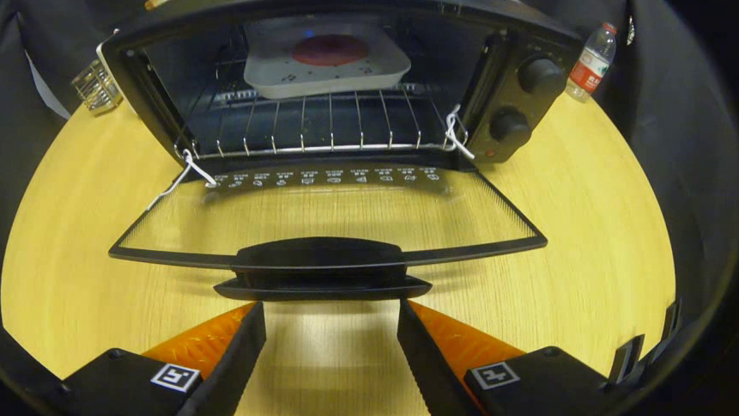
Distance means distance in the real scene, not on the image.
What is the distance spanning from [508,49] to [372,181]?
18.6 centimetres

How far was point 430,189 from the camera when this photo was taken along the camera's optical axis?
10.60 inches

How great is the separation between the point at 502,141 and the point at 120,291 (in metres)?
0.411

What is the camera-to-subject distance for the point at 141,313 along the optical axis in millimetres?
177

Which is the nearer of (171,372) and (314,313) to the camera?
(171,372)

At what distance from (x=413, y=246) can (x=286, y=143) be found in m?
0.161

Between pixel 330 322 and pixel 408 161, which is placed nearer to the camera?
pixel 330 322

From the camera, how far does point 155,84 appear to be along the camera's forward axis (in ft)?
0.472

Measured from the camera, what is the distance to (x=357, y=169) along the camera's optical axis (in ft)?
0.876

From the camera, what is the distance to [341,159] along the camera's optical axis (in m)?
0.265

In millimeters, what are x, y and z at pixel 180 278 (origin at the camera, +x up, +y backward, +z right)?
(-79, -205, -172)

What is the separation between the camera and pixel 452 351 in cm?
9.6

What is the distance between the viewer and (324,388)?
0.164m

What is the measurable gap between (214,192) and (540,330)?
349 millimetres

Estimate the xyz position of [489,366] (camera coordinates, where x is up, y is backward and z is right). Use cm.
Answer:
(-6.5, -7.5, 4.5)

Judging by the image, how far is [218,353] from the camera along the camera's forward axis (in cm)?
8.4

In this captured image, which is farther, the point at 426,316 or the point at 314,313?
the point at 314,313

